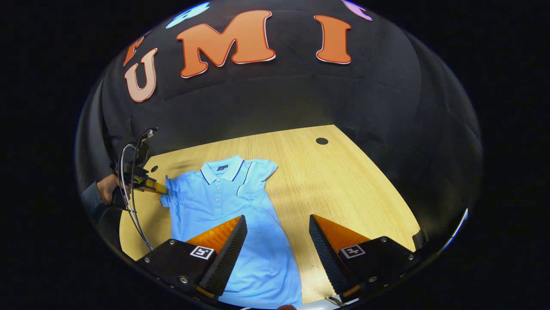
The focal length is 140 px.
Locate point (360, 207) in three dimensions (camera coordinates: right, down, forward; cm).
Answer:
(20.9, 13.7, 27.5)

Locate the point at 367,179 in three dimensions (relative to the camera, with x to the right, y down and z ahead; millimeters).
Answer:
(273, 71, 341)

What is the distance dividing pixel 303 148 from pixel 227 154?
0.984ft

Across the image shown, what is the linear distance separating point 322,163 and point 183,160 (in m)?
0.573

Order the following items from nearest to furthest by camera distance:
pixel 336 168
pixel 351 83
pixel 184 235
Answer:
pixel 184 235
pixel 336 168
pixel 351 83

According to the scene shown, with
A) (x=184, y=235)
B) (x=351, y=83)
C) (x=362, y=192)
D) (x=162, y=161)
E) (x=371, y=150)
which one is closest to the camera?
(x=184, y=235)

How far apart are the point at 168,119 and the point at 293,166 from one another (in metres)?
0.590

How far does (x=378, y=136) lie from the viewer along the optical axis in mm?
554

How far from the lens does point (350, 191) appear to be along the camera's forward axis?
321 millimetres

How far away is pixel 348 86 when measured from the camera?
0.458 m

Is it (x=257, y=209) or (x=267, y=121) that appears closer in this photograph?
(x=257, y=209)

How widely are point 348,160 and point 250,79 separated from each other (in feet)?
1.543

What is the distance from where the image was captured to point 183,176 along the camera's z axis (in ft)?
1.396

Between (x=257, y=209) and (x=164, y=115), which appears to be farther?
(x=164, y=115)

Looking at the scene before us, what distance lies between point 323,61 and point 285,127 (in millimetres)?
379

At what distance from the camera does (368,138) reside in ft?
1.979

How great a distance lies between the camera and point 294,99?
50.4 centimetres

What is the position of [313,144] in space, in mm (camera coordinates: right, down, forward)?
(145, -63, 519)

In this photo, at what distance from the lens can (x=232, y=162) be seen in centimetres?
46.5

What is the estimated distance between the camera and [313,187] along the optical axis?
0.353 metres

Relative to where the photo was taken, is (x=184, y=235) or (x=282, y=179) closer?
(x=184, y=235)

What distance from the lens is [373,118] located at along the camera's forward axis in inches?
20.64

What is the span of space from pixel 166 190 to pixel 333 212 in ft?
1.716
